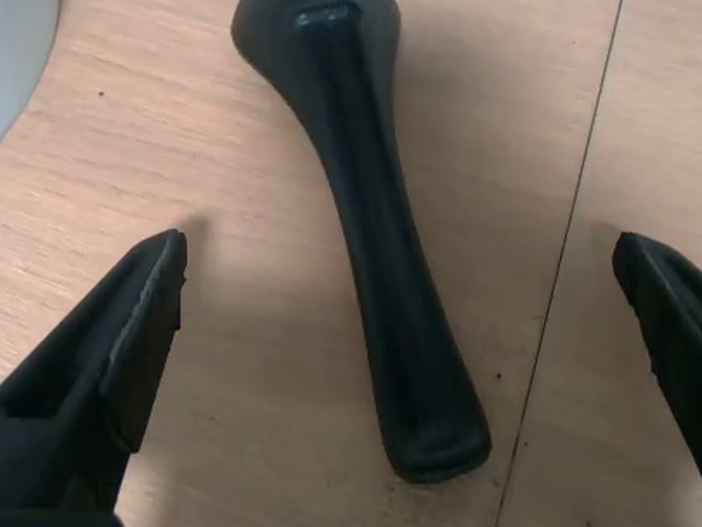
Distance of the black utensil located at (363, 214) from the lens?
126 millimetres
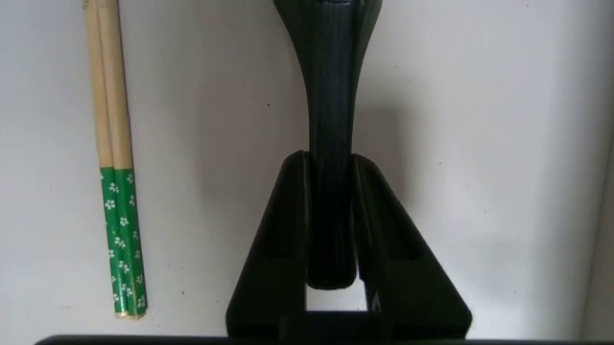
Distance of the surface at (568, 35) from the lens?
129 millimetres
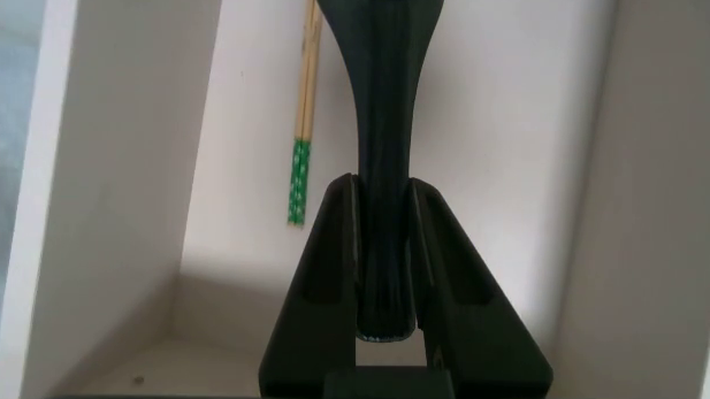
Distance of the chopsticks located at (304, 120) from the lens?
314 millimetres
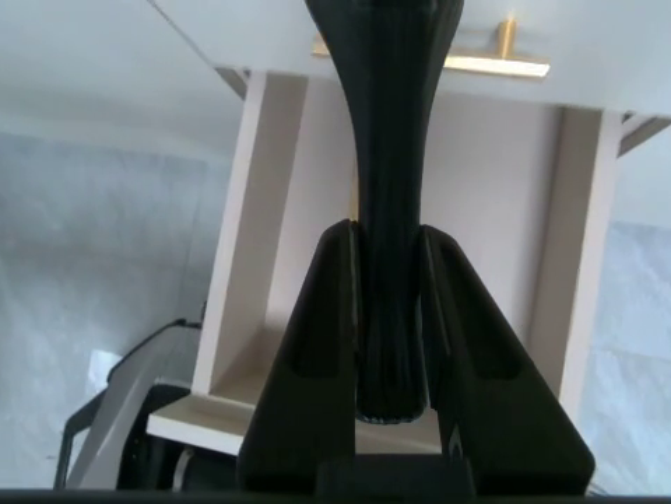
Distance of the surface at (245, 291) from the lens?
508 millimetres
